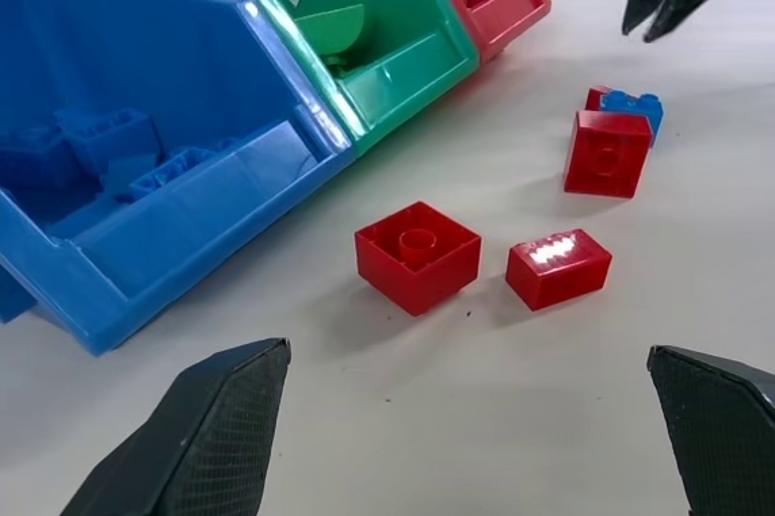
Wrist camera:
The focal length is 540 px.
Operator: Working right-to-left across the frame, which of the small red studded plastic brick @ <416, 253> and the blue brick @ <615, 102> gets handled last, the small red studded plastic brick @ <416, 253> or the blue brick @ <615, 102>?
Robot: the small red studded plastic brick
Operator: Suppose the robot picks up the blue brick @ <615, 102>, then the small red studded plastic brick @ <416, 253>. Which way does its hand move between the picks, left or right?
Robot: left
